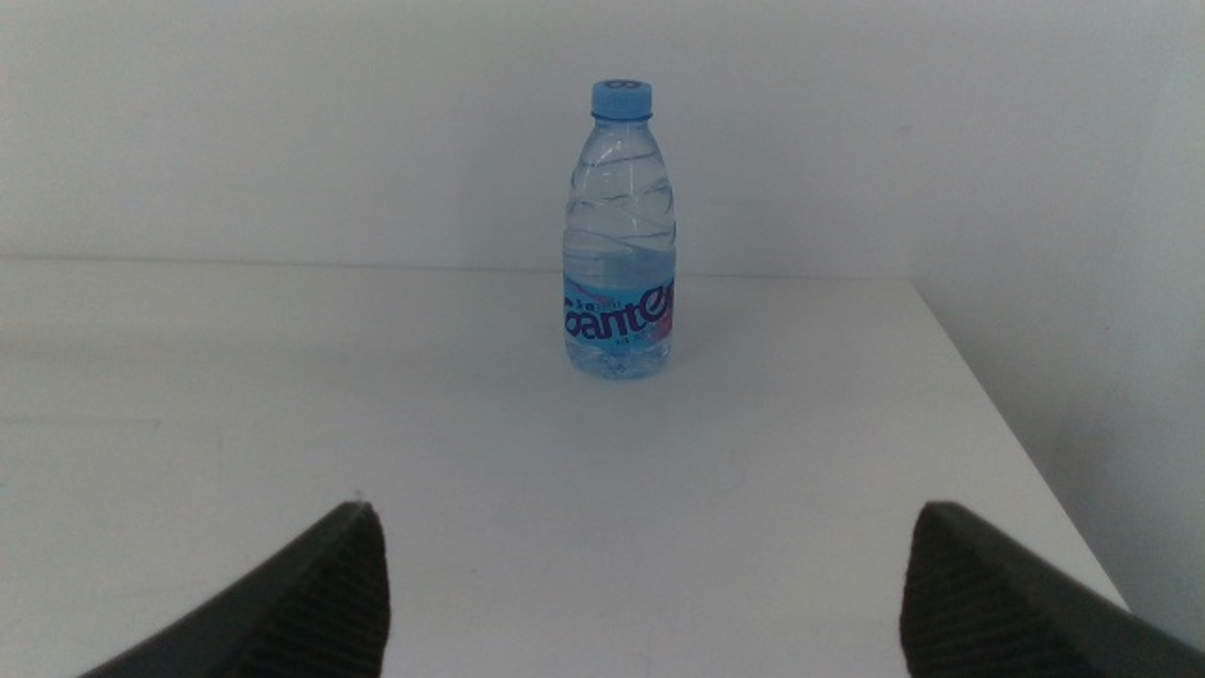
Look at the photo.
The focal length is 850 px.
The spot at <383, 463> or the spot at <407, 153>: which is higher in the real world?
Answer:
spot at <407, 153>
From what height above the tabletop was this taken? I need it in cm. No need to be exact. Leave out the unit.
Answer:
26
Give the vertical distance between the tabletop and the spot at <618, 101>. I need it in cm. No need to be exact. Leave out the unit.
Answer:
16
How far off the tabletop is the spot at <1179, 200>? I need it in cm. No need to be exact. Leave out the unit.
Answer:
9
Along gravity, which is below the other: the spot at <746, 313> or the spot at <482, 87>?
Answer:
spot at <746, 313>
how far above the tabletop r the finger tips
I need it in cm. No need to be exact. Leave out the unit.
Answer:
17
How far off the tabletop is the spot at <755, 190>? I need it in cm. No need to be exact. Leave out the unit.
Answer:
7
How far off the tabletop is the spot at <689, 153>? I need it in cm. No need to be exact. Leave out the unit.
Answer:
10
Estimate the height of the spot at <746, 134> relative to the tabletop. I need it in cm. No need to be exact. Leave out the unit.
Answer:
11
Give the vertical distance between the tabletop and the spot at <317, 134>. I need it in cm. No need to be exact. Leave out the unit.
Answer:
10
